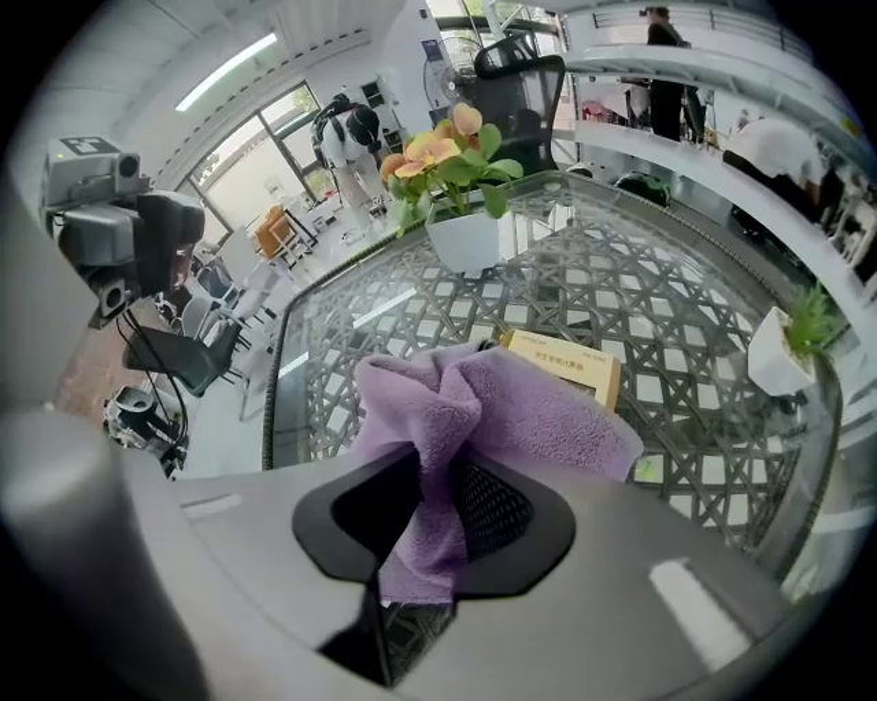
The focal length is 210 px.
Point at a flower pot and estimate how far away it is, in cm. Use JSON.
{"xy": [463, 241], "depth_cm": 19.0}
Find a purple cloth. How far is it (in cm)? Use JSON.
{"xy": [448, 412], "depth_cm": 9.9}
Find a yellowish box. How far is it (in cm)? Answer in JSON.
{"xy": [528, 344], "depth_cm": 13.8}
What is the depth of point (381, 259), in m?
0.33
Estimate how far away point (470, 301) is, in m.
0.22
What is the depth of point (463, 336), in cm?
19.7
